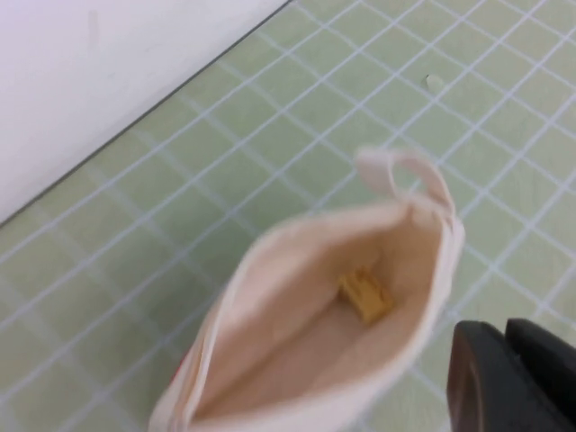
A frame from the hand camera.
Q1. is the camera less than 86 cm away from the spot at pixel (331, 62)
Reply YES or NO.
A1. YES

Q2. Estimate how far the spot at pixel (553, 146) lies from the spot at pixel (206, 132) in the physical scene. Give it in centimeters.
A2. 28.2

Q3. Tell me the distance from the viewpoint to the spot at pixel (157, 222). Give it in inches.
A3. 15.8

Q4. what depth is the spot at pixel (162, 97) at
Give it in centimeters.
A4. 45.9

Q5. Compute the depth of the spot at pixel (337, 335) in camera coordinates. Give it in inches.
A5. 13.9

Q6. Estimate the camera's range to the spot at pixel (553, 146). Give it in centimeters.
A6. 44.6

